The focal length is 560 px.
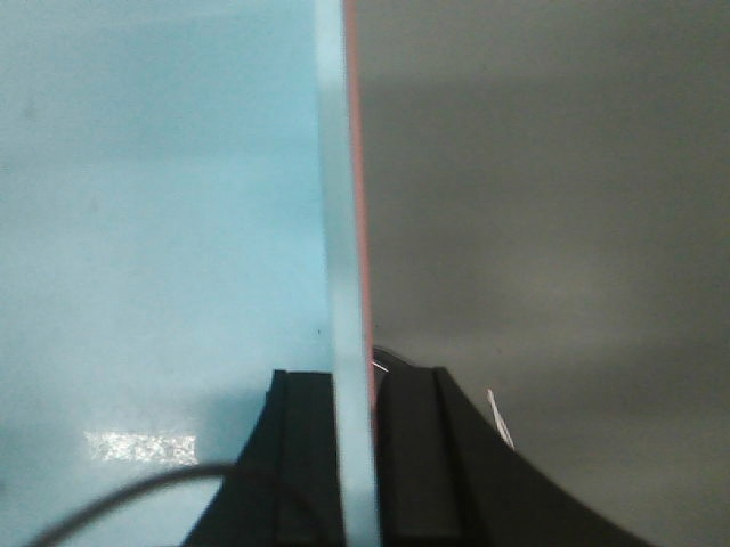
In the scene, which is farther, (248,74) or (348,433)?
(248,74)

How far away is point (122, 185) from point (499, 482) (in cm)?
16.8

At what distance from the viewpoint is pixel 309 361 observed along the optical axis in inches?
7.83

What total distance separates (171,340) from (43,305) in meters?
0.05

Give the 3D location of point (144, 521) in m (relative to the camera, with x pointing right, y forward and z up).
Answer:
(-0.076, 0.197, -0.093)

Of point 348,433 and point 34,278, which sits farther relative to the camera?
point 34,278

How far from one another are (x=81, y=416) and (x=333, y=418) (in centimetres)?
14.5

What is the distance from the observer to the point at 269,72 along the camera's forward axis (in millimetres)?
202

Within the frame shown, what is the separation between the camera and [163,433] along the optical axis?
0.20 metres

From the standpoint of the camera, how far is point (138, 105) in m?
0.20

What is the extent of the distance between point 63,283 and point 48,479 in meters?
0.07

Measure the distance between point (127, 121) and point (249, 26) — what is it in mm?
55

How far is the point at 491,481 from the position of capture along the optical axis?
0.08 m

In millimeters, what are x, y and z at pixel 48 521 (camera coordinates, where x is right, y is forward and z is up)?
(-114, 204, -97)

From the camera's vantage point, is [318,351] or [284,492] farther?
[318,351]

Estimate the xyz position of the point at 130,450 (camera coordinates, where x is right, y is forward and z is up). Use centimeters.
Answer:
(-8.1, 19.8, -6.9)

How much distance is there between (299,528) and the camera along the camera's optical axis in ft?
0.23

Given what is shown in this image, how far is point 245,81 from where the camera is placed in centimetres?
19.8

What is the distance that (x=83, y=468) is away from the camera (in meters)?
0.20

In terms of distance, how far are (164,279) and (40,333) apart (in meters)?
0.05

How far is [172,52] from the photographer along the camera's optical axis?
0.20 m
